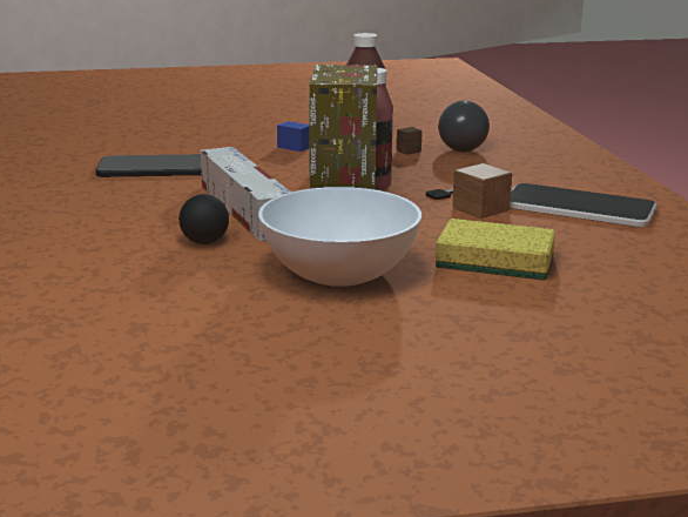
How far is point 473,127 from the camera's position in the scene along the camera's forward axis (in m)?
1.247

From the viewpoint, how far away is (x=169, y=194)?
1116 mm

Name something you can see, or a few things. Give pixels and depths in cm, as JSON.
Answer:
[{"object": "box", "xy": [343, 126], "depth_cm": 97.9}, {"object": "bowl", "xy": [339, 223], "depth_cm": 95.4}, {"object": "block", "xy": [409, 140], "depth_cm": 126.5}]

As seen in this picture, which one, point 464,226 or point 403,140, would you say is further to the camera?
point 403,140

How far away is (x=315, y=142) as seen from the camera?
986 mm

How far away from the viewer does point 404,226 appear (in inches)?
36.13

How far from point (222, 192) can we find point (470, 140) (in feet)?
1.170

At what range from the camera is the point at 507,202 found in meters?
1.065

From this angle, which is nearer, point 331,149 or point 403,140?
point 331,149

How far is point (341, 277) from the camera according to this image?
85.0cm

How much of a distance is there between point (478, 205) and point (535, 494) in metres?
0.491

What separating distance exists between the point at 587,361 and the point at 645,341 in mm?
64

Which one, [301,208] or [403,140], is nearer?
[301,208]

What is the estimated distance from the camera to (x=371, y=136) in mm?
982

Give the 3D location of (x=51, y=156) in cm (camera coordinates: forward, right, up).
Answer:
(125.3, -37.8, 13.1)

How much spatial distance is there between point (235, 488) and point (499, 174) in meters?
0.555

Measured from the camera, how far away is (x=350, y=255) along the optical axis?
827 mm

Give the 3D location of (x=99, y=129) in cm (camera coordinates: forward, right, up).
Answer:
(138.0, -34.8, 18.3)
